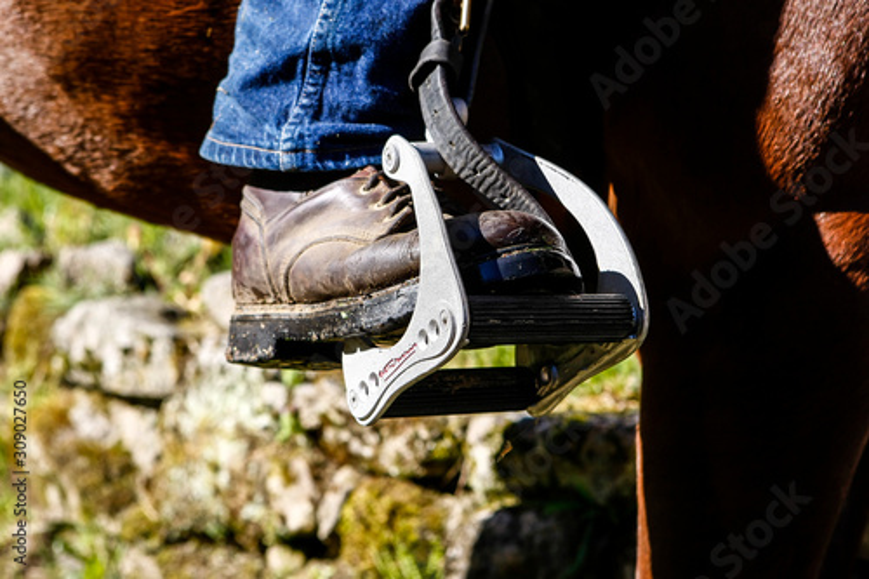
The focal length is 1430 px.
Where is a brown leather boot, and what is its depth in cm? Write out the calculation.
Pixel: (367, 261)
Endpoints: (235, 275), (562, 240)
Span in pixels = sqrt((562 - 235)^2 + (275 - 240)^2) = 329 px
Physical span ≈ 24.0 cm
Distance = focal length * physical span / span in pixels = 1430 * 24.0 / 329 = 104.3 cm
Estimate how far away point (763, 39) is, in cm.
103.5
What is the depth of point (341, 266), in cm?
104.1
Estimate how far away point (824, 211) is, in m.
1.06
